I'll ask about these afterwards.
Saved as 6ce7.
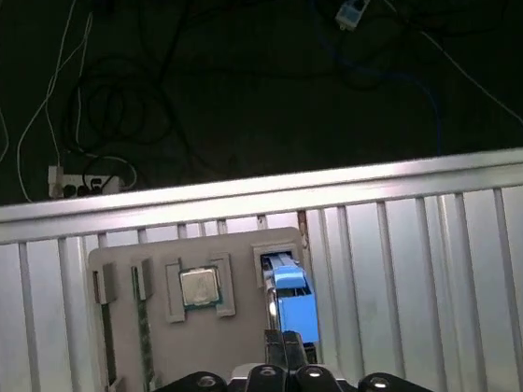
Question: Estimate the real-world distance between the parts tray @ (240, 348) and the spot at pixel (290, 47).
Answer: Roughly 1.09m

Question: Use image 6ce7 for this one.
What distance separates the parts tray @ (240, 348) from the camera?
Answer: Roughly 0.35m

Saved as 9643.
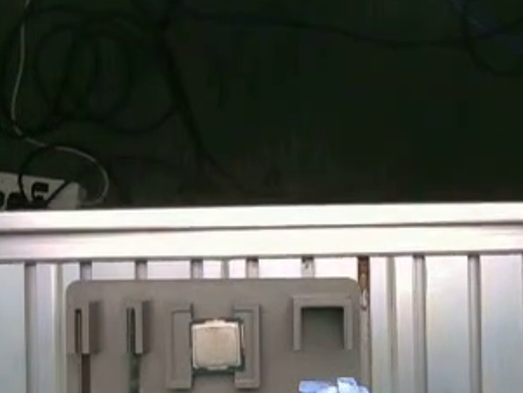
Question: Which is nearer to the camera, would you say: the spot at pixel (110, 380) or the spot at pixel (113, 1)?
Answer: The spot at pixel (110, 380)

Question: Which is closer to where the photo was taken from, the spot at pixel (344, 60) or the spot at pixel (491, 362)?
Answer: The spot at pixel (491, 362)

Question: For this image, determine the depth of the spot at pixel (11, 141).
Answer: Roughly 1.38m

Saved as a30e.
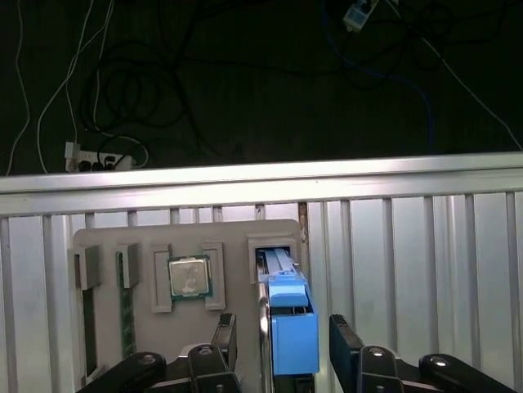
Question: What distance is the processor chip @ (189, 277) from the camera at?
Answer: Roughly 0.28m

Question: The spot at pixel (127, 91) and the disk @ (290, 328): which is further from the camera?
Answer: The spot at pixel (127, 91)

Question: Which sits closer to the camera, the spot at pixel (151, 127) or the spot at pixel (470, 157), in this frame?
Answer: The spot at pixel (470, 157)

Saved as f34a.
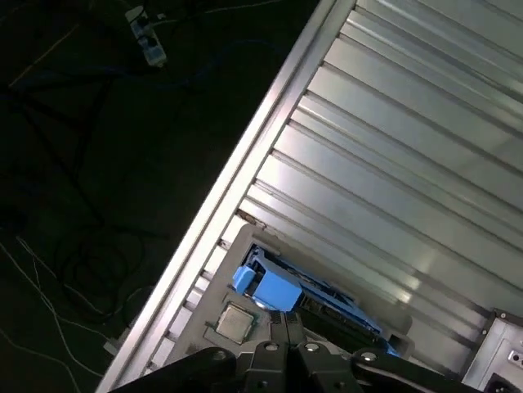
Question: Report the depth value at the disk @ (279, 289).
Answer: Roughly 0.21m

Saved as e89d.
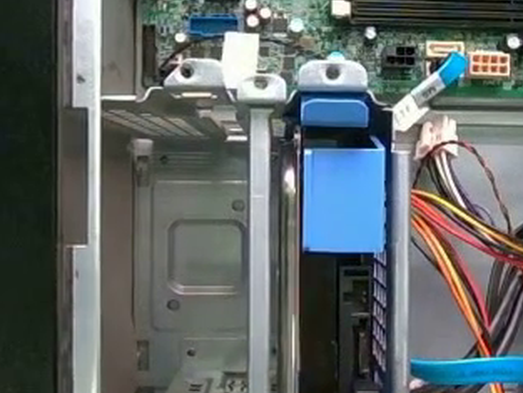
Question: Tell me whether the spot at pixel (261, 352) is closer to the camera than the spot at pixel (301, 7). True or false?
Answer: True

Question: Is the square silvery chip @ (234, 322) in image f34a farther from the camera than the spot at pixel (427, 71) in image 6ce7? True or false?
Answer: False

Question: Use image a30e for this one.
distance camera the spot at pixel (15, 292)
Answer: Roughly 0.30m

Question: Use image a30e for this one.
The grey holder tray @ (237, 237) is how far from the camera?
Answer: Roughly 0.29m

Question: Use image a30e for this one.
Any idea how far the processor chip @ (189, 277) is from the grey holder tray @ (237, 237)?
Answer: Roughly 0.05m

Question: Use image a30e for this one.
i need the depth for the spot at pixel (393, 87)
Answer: Roughly 1.14m

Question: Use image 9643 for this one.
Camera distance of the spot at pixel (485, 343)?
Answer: Roughly 0.48m

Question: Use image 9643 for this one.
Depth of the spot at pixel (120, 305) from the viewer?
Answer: Roughly 0.48m

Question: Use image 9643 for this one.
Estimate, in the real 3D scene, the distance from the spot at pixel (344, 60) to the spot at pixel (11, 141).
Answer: Roughly 0.66m

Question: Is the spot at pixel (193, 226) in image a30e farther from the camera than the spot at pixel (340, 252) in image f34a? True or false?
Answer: False

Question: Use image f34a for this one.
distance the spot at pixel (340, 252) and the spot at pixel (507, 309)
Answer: Roughly 0.20m

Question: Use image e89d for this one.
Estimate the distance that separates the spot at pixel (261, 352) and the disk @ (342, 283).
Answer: Roughly 0.03m

